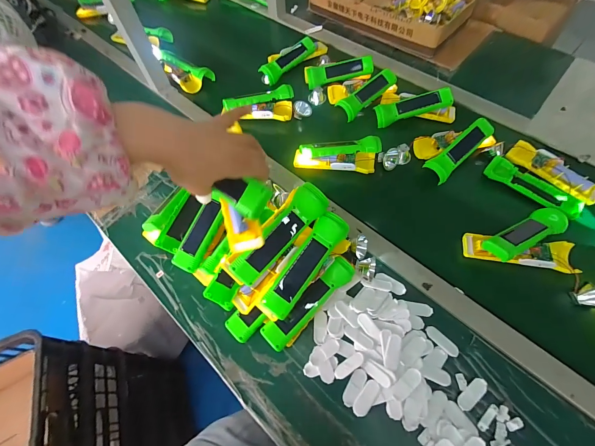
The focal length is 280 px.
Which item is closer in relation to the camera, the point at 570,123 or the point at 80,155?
the point at 80,155

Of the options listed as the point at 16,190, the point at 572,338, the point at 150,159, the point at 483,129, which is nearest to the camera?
the point at 16,190

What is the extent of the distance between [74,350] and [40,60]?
0.649 meters

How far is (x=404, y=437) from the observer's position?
0.363m

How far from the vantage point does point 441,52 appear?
751mm

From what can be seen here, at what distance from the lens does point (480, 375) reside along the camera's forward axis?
39.2 centimetres

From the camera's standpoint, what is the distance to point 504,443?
0.348m

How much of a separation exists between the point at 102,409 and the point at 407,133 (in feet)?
3.075

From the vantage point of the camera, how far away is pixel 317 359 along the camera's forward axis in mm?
410

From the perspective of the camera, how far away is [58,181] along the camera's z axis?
0.185 meters

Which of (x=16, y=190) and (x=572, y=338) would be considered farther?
(x=572, y=338)

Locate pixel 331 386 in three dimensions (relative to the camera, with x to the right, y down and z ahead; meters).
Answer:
(0.048, 0.230, 0.394)

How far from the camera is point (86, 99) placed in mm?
183

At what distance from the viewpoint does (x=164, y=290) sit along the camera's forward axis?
477 mm

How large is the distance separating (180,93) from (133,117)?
0.588 m

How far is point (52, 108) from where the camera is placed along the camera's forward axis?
0.581ft

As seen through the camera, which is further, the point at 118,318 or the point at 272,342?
the point at 118,318

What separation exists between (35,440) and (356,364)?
0.535m

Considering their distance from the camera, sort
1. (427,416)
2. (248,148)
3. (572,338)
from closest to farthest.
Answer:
1. (248,148)
2. (427,416)
3. (572,338)

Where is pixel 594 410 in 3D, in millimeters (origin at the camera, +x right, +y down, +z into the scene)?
(388, 245, 366)

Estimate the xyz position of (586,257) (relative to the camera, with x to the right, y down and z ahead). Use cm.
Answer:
(50.1, 6.0, 48.7)

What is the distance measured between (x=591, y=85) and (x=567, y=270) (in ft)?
1.774

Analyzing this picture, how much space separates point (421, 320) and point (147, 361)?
2.718 ft
